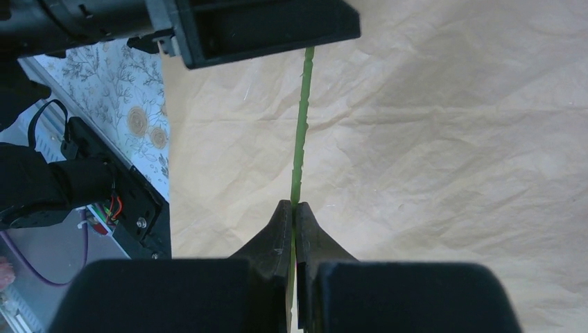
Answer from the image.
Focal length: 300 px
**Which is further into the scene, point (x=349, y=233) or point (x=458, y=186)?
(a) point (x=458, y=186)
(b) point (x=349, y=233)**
b

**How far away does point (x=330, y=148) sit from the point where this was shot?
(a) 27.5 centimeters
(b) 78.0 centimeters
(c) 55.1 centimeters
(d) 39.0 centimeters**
a

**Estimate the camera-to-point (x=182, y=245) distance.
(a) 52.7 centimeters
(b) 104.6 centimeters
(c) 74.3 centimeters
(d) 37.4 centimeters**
d

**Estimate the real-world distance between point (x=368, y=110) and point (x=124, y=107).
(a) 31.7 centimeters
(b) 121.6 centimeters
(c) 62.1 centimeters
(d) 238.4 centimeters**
a

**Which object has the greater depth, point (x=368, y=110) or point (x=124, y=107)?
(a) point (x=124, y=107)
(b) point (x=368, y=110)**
a

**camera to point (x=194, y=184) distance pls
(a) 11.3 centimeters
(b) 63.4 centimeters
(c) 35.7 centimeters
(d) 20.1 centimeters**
c

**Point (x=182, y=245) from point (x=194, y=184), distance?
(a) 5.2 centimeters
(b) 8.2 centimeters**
b

